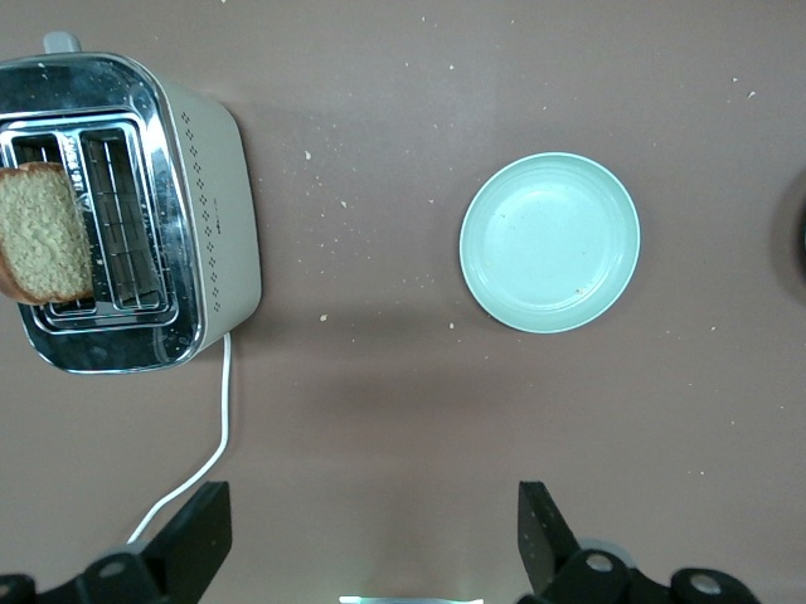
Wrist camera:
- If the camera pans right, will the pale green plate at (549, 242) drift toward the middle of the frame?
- yes
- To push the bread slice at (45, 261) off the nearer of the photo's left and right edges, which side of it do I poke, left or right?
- right
